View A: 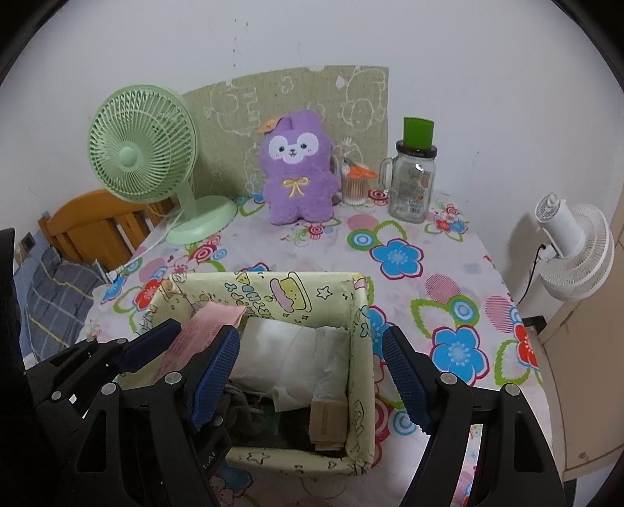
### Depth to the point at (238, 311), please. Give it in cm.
approx. 16.9 cm

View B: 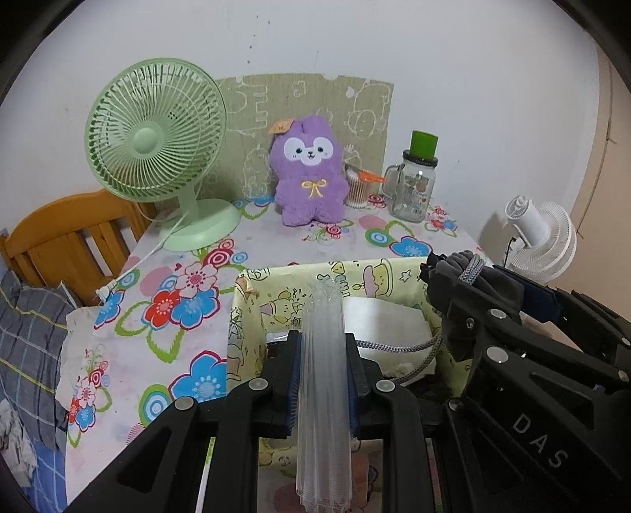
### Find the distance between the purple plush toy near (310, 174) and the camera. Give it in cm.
approx. 39.5 cm

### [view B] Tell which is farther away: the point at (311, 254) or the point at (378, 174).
the point at (378, 174)

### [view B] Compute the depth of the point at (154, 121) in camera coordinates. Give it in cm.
approx. 19.9 cm

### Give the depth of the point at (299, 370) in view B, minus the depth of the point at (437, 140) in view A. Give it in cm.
-32.0 cm

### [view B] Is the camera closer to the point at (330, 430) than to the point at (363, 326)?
yes

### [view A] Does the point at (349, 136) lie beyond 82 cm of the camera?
no

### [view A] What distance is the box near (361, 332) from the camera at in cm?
approx. 15.8 cm

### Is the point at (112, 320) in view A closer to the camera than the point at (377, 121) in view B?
yes

